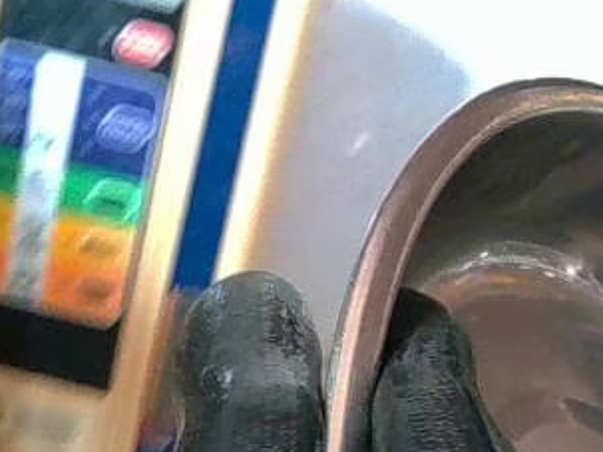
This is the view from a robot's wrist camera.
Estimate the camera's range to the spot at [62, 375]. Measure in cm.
34 centimetres
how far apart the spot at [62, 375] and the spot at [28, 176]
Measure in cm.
9 centimetres
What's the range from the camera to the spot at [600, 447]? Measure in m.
0.18 metres
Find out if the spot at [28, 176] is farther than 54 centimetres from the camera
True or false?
false
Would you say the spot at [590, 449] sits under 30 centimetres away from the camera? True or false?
true
